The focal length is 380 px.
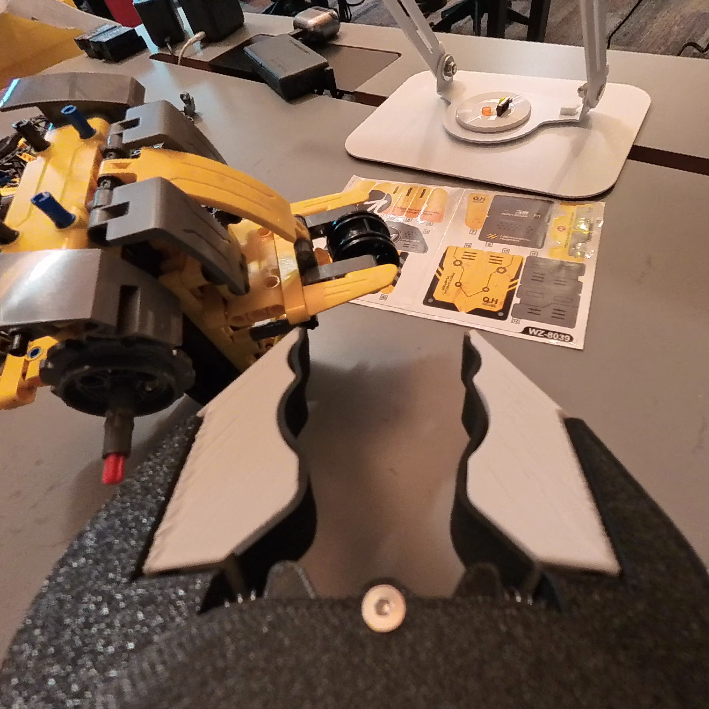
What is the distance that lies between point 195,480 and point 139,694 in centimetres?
3.6

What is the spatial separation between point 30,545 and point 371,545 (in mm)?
167

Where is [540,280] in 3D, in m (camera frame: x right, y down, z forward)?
(0.114, -0.045, 0.220)

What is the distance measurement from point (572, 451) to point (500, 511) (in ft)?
0.081

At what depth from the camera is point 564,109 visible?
29.4cm

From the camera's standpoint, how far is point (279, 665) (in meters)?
0.046

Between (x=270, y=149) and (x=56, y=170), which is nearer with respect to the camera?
(x=56, y=170)

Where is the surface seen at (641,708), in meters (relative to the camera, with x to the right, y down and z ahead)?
(0.033, 0.041, 0.038)

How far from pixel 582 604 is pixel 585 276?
0.695 ft

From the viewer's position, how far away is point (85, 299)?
0.097 metres

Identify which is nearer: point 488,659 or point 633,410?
point 488,659

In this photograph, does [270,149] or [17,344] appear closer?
[17,344]

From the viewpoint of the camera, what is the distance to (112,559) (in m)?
0.065

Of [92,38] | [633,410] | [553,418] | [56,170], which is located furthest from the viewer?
[92,38]

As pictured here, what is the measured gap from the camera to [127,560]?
6.4cm

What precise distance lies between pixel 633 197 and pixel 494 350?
0.222 m

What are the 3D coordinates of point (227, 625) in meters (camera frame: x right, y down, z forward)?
(-0.016, 0.036, 0.051)

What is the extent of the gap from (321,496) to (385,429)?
0.145 feet

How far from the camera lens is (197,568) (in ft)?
0.205

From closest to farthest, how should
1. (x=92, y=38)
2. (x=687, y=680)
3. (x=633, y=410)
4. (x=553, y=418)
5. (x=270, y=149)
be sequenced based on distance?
(x=687, y=680)
(x=553, y=418)
(x=633, y=410)
(x=270, y=149)
(x=92, y=38)

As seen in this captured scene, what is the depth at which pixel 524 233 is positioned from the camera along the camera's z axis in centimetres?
24.5

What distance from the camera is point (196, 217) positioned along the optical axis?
0.125 m

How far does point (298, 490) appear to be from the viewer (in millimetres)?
73
